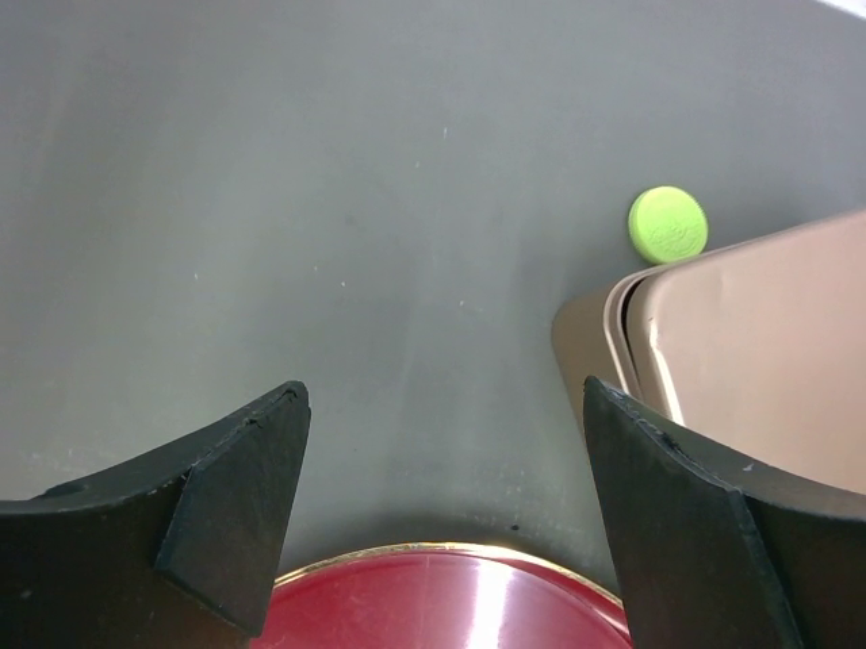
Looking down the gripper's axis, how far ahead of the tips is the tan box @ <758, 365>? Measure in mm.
39

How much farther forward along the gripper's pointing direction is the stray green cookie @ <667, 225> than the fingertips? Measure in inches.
5.7

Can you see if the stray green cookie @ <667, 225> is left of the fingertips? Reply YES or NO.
NO

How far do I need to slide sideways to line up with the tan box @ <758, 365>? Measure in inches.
right by 4.8

